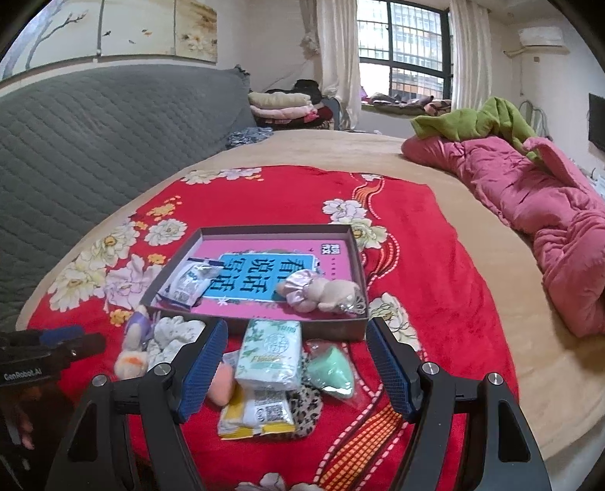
[request] I'd like the distance from the camera to the spot at 423,184. Report lengths in m.
[reply] 0.678 m
[request] Depth estimate for the spot at 256,407, please. Report lengths in m.
[reply] 0.175 m
[request] From the camera's point of view, which is nearer: the spot at 410,303 or the spot at 272,173?
[reply] the spot at 410,303
[request] Depth check: which is nearer the camera, the spot at 330,72 or the spot at 249,107?
[reply] the spot at 249,107
[request] At what distance from the camera does the spot at 232,241 appear? Report lengths in m.
[reply] 0.454 m
[request] Find the real distance, not the image one, between the spot at 423,184 and the spot at 330,72. Report lengths in m.
[reply] 2.245 m
